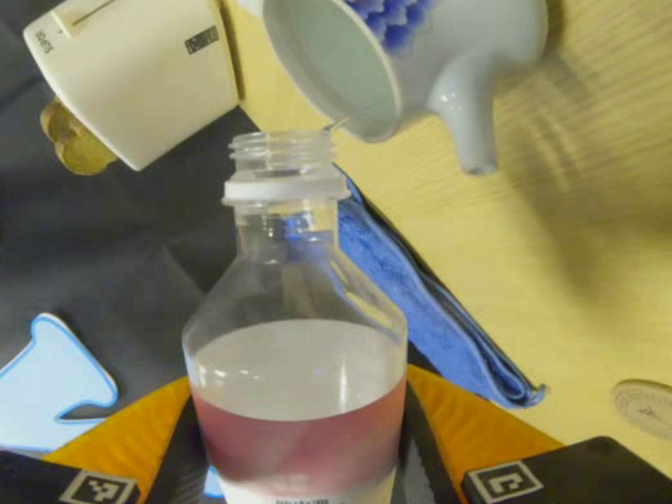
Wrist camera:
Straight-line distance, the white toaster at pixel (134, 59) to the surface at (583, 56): 0.32 m.
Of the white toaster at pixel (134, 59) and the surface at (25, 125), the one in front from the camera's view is the white toaster at pixel (134, 59).
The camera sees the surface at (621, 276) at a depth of 0.18 m.
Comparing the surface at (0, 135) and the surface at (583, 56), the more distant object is the surface at (0, 135).
